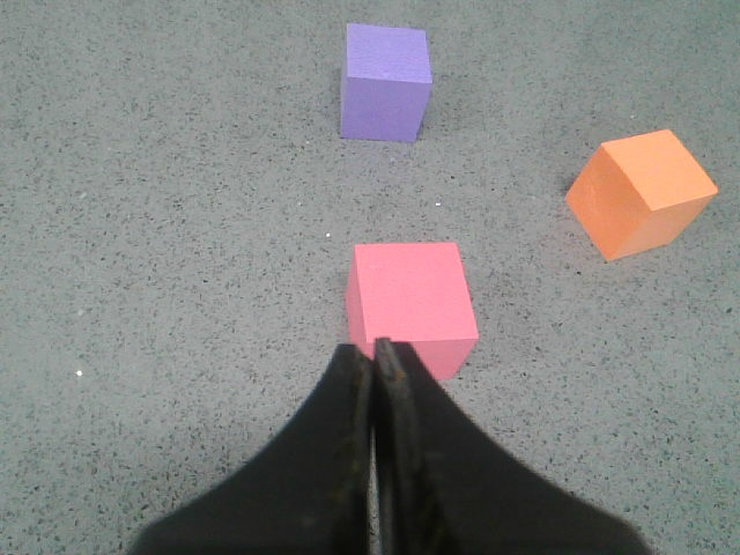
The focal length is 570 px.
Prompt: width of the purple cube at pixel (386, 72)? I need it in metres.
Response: About 0.063 metres.

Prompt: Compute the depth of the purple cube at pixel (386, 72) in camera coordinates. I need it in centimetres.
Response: About 40.3 centimetres.

